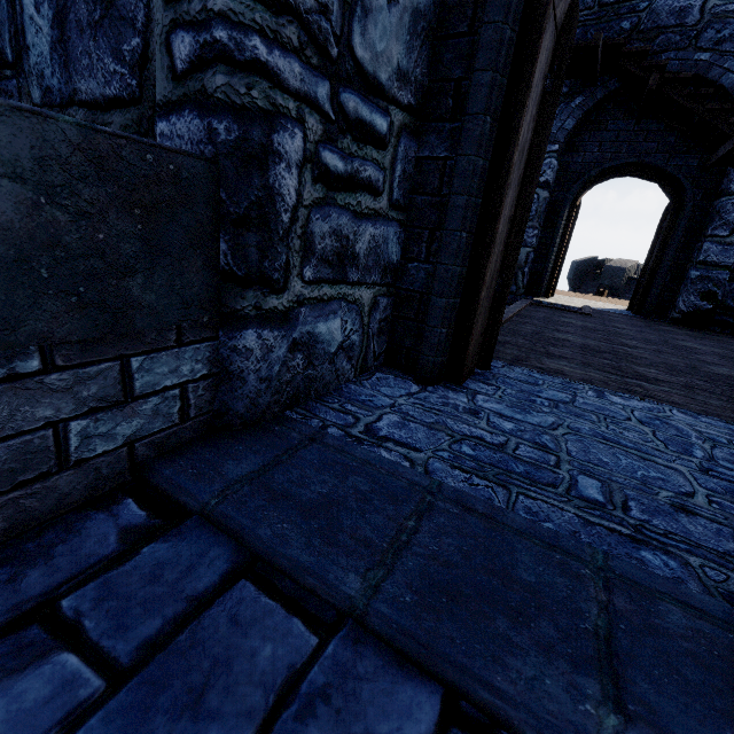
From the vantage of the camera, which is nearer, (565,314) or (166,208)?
(166,208)

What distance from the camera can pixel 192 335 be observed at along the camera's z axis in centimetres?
130

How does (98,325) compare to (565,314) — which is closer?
(98,325)

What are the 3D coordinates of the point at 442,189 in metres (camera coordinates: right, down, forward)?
(0.43, -1.02, 2.12)

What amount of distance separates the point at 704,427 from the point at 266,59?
300 cm

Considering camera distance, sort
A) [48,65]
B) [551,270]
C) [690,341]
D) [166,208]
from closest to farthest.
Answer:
1. [166,208]
2. [48,65]
3. [690,341]
4. [551,270]

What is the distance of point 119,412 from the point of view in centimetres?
115

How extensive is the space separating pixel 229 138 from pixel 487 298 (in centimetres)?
175

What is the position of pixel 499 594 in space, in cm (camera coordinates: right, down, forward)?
(35, 59, 96)

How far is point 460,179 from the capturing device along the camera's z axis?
6.34 ft

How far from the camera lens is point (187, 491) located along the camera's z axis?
1175 millimetres

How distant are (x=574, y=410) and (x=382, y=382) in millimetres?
1200

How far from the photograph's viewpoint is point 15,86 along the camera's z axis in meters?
2.05

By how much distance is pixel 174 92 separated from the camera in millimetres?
1229

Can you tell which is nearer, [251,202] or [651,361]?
[251,202]

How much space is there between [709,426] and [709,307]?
20.0ft

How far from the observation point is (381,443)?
1.60 meters

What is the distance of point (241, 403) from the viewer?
4.94 feet

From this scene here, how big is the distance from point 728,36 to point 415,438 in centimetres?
908

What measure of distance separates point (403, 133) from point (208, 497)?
6.42 ft

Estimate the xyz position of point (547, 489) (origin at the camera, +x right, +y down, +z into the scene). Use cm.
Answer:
(71, 48, 144)

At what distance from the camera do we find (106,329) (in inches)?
41.1

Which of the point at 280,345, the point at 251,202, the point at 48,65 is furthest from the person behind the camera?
the point at 48,65
